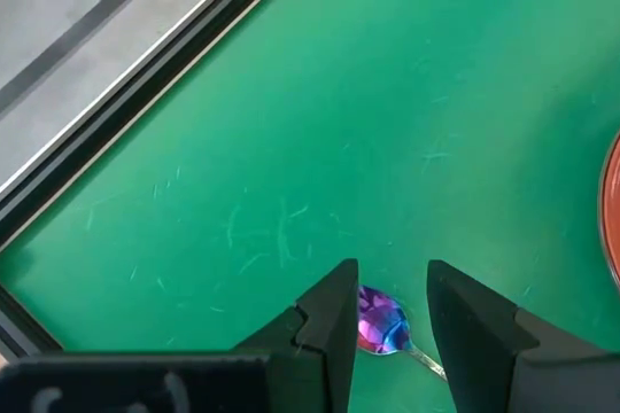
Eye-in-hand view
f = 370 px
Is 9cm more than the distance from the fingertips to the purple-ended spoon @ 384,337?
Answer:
no
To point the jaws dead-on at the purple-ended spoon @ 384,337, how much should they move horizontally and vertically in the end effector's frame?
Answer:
right: 0.6cm; down: 12.0cm
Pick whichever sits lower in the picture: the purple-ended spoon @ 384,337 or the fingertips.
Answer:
the purple-ended spoon @ 384,337
